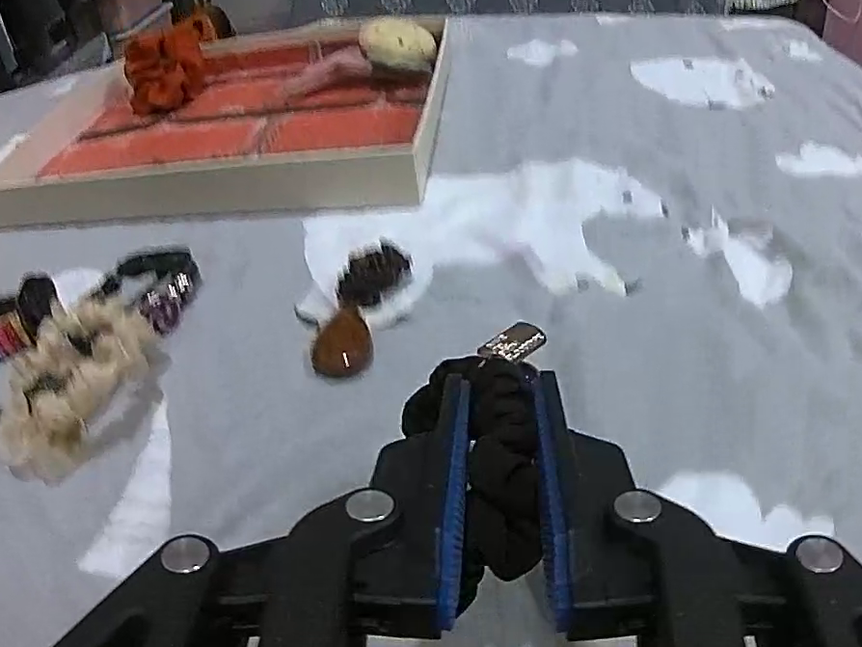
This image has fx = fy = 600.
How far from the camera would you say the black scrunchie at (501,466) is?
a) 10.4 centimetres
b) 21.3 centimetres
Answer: a
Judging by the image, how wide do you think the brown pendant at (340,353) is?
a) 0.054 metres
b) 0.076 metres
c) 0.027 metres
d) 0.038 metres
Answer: c
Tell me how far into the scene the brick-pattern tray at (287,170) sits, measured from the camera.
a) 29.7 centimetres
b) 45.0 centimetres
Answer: a
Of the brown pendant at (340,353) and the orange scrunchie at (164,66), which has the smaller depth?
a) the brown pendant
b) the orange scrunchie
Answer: a
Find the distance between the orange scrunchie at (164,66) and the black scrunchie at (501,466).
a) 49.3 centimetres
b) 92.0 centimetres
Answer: a
